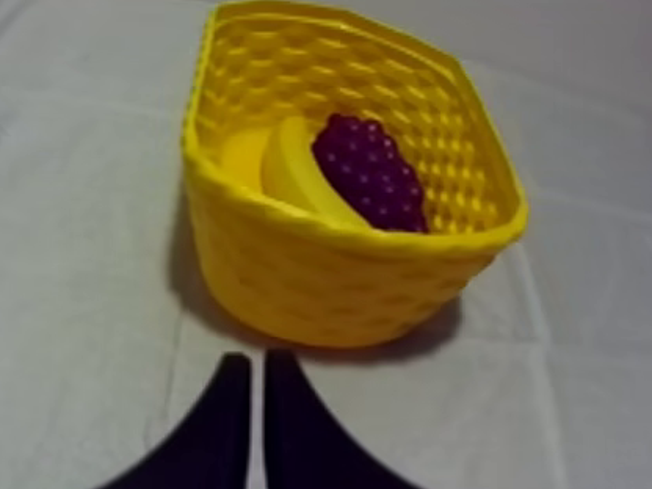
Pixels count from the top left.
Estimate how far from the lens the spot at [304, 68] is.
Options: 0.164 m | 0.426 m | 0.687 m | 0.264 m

0.426 m

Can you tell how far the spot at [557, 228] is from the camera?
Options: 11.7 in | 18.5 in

18.5 in

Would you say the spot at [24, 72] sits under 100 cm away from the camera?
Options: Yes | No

Yes

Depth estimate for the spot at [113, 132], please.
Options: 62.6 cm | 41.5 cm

41.5 cm

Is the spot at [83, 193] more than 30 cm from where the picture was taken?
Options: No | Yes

Yes

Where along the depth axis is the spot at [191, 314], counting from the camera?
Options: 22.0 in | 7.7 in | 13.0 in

13.0 in

